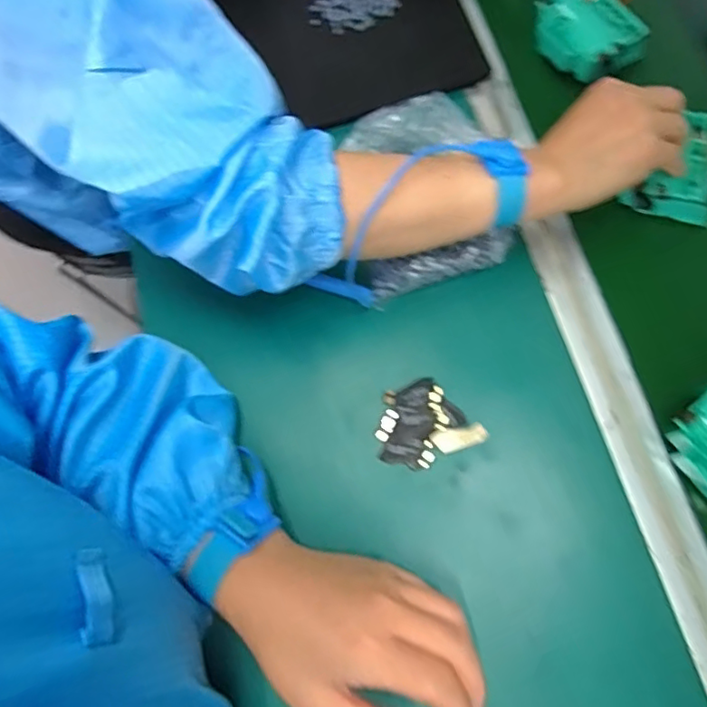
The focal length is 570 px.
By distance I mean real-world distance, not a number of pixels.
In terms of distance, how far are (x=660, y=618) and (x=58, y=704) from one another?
33.2 centimetres

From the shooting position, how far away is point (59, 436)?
354mm

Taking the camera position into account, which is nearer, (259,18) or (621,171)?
(621,171)

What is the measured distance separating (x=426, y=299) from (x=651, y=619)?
0.841 ft

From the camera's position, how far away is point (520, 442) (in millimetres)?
391

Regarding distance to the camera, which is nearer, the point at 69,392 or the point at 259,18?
the point at 69,392

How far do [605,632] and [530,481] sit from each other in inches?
3.88

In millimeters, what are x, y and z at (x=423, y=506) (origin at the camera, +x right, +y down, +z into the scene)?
(49, 103, 394)

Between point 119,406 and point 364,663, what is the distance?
0.685ft

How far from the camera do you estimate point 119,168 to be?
291 mm

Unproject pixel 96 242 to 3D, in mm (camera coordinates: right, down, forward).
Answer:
(-259, -115, 599)

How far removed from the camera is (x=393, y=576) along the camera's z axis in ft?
1.125

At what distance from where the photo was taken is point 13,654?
0.758 ft

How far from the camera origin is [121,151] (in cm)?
28.7

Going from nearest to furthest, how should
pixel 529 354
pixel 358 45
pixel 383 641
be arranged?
pixel 383 641, pixel 529 354, pixel 358 45

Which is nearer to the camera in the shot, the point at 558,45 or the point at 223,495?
the point at 223,495

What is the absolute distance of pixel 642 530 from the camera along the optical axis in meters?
0.375

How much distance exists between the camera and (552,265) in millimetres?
431

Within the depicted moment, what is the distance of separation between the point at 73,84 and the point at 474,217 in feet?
0.748

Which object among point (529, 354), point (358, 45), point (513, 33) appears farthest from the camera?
point (513, 33)

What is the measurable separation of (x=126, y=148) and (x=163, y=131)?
20 mm

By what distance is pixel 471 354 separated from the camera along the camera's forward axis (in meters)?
0.413

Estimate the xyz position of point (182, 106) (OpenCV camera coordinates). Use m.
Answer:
(-0.085, -0.124, 0.287)
